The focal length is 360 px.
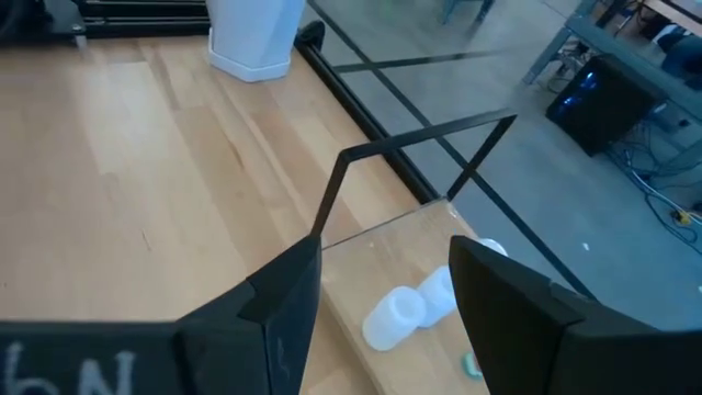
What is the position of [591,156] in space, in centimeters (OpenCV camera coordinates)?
(168.8, -27.0, 247.7)

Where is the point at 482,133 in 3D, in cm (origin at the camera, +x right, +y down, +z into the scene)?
(81.3, -38.2, 220.4)

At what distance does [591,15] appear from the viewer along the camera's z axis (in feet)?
8.544

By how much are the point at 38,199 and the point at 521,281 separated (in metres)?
0.423

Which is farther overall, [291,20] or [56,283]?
[291,20]

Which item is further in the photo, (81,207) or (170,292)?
(81,207)

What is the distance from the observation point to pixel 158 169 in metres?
0.396

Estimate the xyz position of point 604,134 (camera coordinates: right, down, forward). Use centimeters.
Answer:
(173.7, -41.4, 241.5)

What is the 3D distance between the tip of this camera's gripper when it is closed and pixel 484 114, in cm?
25.5

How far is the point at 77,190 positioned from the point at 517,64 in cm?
342.2

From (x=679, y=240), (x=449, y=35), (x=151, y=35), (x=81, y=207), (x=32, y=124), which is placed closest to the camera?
(x=81, y=207)

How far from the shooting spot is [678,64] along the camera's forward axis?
7.781 ft

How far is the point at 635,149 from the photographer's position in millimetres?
2615

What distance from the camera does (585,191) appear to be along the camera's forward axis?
2.176 metres

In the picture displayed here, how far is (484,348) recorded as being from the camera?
0.086m

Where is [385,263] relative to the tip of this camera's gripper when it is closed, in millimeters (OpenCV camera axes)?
(24, 49, 241)

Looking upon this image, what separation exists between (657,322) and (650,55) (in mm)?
1869

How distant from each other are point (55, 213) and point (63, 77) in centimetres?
20.9

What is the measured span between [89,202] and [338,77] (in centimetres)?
38.7

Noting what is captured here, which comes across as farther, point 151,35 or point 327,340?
point 151,35

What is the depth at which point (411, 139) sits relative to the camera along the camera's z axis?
264 millimetres

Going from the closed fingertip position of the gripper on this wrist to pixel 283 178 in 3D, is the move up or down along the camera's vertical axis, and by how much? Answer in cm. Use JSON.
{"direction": "up", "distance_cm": 3.9}

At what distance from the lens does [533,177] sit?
2108 millimetres

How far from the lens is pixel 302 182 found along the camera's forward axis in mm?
444

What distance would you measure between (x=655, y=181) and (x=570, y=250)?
1313mm

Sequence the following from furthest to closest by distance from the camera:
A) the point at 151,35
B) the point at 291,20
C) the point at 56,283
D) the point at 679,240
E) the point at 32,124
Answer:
the point at 679,240 > the point at 151,35 > the point at 291,20 > the point at 32,124 > the point at 56,283

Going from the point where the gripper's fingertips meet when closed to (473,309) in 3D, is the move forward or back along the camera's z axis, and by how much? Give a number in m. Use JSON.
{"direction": "back", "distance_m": 0.018}
